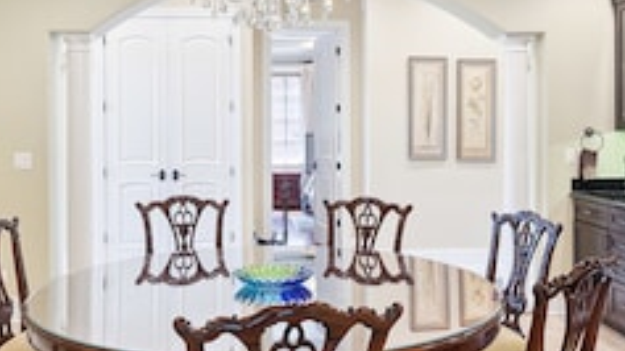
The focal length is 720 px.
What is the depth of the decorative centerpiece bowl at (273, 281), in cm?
276.2
